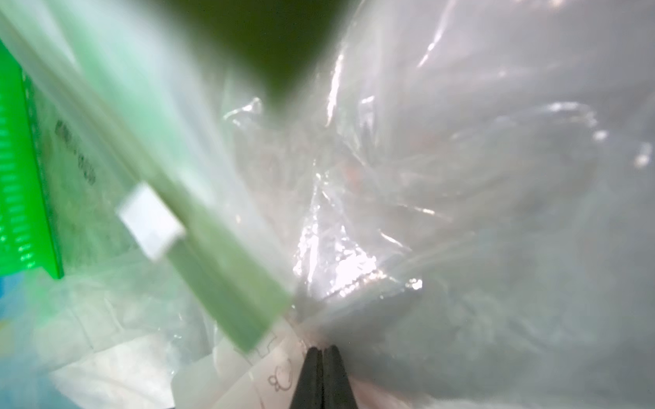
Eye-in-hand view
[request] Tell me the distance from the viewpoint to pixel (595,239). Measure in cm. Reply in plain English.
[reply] The range from the camera to pixel (595,239) is 6.3 cm.
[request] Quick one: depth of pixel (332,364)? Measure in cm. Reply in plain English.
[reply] The scene depth at pixel (332,364) is 8.1 cm.
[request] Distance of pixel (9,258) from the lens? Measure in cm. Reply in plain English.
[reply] Measured from the camera, pixel (9,258) is 18.0 cm away.
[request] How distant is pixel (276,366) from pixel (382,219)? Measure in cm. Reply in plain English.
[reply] distance from pixel (382,219) to pixel (276,366) is roughly 6.8 cm
